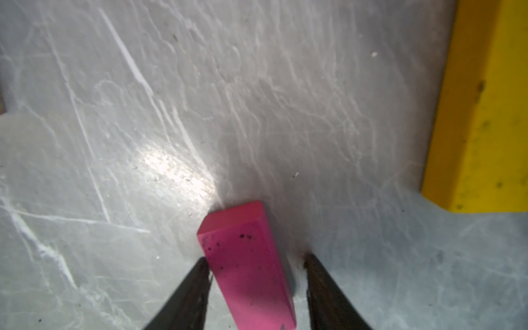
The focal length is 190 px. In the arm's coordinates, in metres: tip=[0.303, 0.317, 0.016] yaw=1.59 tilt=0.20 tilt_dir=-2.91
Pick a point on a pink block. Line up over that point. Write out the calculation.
Pink block: at (251, 285)
Spot straight below the gripper: (259, 266)
Gap right in the picture ≈ -0.003 m
Gap up in the picture ≈ 0.003 m
Picture right, in the arm's axes = (cos(yaw), sin(yaw)) = (cos(1.59), sin(1.59)) = (-0.019, 1.000)
Picture up, in the arm's axes = (-sin(yaw), cos(yaw)) = (-1.000, -0.019)
Move = gap right · picture right + gap up · picture up = -0.003 · (-0.019, 1.000) + 0.003 · (-1.000, -0.019) = (-0.003, -0.003) m
New position = tip + move = (0.303, 0.317) + (-0.003, -0.003) = (0.300, 0.314) m
Length of the move = √((-0.003)² + (-0.003)²) = 0.004 m
Lined up before the move (within 0.02 m)? 0.004 < 0.02, so yes
